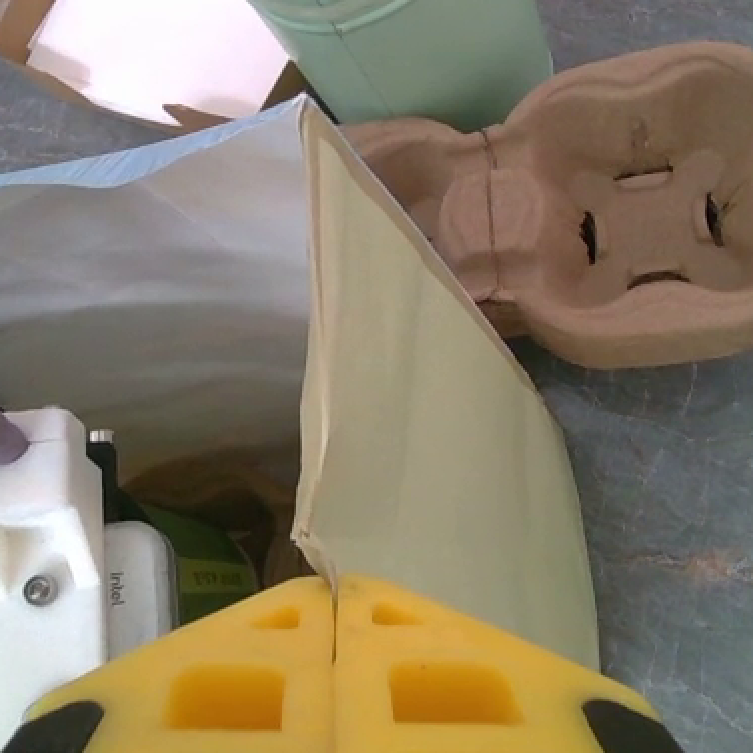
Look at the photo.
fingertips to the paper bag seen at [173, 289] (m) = 0.085
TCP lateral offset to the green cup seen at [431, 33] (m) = 0.033 right
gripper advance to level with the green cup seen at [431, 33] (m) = 0.226
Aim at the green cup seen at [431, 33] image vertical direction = up
